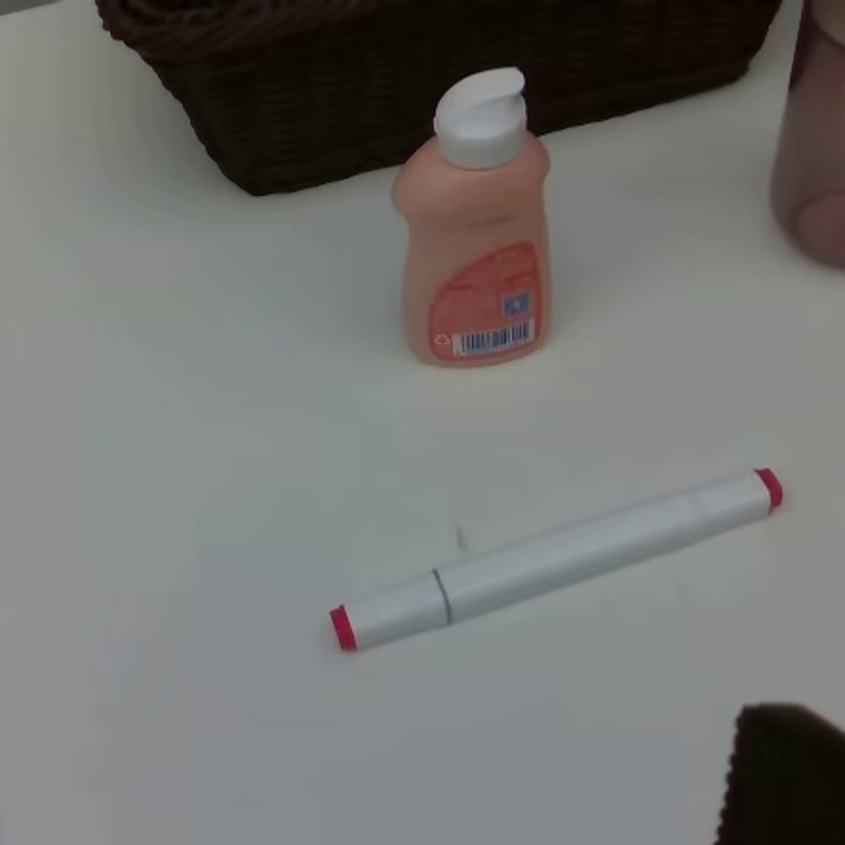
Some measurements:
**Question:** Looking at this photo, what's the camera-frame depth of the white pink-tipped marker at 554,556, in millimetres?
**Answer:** 383 millimetres

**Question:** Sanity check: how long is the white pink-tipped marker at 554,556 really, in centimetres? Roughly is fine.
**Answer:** 16 centimetres

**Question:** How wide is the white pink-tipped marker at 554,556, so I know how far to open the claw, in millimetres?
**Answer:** 17 millimetres

